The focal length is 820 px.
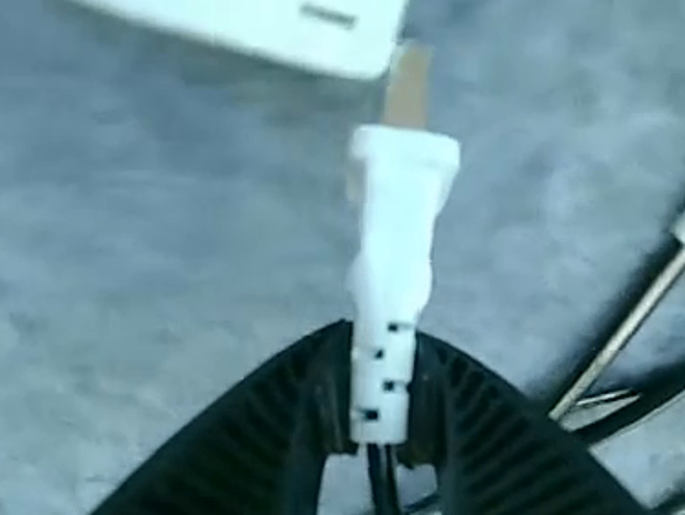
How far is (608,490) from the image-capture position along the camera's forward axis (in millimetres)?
92

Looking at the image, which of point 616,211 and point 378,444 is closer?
point 378,444

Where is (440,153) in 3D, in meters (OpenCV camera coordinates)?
(0.013, -0.014, 0.107)

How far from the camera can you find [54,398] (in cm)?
19.1

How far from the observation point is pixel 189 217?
0.153 metres

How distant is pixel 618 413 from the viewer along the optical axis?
172 millimetres

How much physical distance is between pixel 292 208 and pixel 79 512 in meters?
0.116

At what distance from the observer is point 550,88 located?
0.127m

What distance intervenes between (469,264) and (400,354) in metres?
0.042

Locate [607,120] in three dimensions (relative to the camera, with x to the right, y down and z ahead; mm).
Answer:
(43, -22, 129)

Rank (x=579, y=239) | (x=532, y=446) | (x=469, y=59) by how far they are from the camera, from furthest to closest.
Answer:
(x=579, y=239)
(x=469, y=59)
(x=532, y=446)

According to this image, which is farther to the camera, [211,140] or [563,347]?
[563,347]

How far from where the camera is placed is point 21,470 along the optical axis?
0.690 ft

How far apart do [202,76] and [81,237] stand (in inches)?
1.73

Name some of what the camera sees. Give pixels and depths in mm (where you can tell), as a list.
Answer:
- white two-prong plug [392, 244]
- grey carpet [55, 241]: 160 mm

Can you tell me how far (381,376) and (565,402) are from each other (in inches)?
2.76

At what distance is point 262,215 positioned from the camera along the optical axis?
0.495 feet

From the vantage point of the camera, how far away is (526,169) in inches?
5.41
